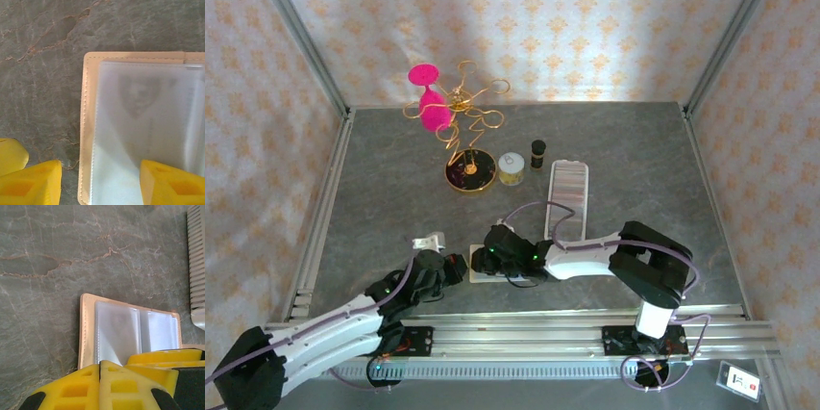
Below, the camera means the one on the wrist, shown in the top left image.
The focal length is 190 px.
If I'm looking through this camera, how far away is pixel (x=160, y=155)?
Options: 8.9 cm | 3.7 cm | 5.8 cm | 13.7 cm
8.9 cm
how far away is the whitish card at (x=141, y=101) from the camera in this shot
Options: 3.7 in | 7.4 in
3.7 in
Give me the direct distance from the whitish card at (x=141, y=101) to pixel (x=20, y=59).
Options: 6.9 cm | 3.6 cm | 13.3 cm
13.3 cm
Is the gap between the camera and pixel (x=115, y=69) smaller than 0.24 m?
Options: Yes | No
Yes
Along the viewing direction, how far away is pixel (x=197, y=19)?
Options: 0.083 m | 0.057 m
0.083 m
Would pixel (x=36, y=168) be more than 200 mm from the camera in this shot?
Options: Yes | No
No
